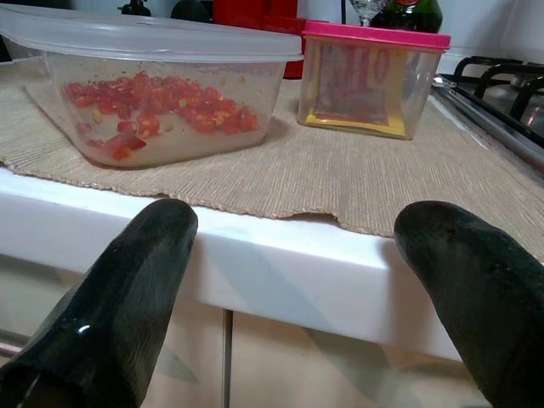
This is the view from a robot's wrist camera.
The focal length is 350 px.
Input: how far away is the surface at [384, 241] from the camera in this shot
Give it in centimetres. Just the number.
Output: 12.3
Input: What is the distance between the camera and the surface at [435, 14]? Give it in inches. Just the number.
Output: 18.2
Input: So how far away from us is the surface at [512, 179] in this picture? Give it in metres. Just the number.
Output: 0.182
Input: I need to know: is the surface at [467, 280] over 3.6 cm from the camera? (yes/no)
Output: yes
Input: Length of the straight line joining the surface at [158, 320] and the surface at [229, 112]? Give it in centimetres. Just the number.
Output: 11.6
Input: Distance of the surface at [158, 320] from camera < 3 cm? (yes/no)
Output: no
